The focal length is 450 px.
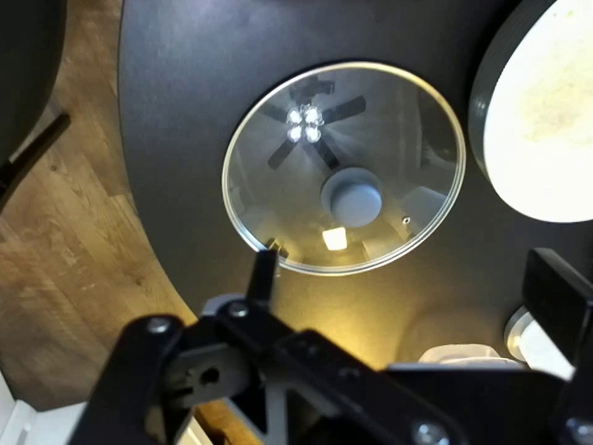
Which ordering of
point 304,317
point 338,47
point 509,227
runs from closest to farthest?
1. point 338,47
2. point 509,227
3. point 304,317

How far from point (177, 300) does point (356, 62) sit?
135.5 cm

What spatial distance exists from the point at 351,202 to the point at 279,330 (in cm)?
35.1

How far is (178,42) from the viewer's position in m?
0.40

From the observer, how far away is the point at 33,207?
1344mm

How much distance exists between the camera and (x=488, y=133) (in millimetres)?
404

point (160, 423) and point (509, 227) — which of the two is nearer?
point (160, 423)

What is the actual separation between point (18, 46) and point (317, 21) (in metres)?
0.49

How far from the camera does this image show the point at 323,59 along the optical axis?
1.382 feet

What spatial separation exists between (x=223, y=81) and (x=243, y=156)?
7.7cm

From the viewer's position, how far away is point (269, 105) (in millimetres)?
438

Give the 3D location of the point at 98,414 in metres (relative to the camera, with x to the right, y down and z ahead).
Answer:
(-0.035, 0.034, 0.083)

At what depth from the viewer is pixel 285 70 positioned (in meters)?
0.42

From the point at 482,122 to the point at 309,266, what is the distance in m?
0.26

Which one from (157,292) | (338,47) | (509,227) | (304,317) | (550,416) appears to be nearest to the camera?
(550,416)

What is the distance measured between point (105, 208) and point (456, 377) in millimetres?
1413

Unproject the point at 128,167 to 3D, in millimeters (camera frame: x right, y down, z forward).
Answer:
(-169, -56, 466)

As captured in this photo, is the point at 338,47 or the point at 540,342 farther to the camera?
the point at 540,342

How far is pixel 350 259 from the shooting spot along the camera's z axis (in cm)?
56.9

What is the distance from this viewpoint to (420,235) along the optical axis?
560 mm

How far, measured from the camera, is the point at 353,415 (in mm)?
74

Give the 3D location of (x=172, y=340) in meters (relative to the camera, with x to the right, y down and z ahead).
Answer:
(-0.028, 0.027, 0.103)

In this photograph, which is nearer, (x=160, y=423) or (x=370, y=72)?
(x=160, y=423)
